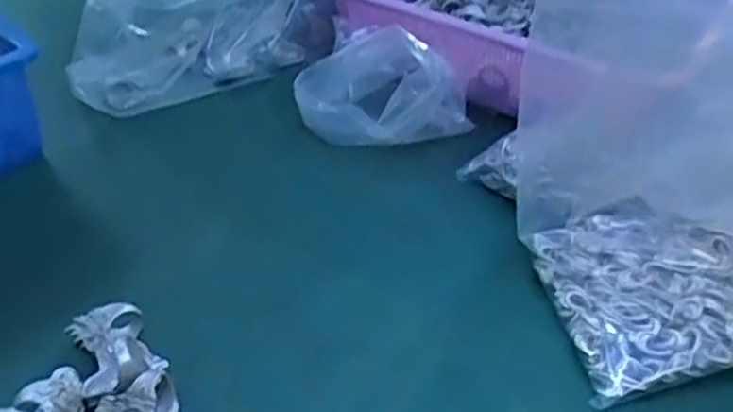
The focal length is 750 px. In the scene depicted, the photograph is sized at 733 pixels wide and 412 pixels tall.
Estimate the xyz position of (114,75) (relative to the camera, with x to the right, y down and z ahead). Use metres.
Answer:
(-0.201, -0.104, 0.595)

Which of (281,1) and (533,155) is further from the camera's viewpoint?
(281,1)

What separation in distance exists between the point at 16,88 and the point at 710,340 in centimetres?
45.3

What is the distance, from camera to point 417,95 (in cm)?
52.1

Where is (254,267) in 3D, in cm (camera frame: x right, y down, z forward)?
(-7.2, 4.0, 48.0)

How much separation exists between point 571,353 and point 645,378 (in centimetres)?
3.9

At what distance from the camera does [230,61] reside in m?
0.626

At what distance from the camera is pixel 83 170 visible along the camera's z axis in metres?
0.540

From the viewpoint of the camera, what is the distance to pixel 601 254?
43.6 cm

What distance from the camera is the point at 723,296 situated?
1.331 feet

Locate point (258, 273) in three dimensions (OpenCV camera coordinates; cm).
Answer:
(-6.9, 4.3, 47.7)

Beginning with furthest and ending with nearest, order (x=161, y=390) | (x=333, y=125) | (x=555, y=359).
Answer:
1. (x=333, y=125)
2. (x=555, y=359)
3. (x=161, y=390)

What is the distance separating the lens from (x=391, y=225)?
1.637 ft

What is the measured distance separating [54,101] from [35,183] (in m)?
0.068

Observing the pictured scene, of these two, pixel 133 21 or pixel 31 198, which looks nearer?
pixel 31 198

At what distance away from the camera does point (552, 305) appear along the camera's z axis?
42.9 centimetres

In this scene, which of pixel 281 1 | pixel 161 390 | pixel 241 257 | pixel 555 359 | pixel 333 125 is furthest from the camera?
pixel 281 1

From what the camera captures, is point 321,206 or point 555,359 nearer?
point 555,359

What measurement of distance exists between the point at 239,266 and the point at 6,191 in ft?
0.582

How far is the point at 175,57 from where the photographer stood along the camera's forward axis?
62.0 centimetres

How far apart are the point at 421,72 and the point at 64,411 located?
31.0 cm

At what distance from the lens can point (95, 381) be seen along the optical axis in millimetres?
372

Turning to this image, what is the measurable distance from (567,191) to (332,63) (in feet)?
0.691
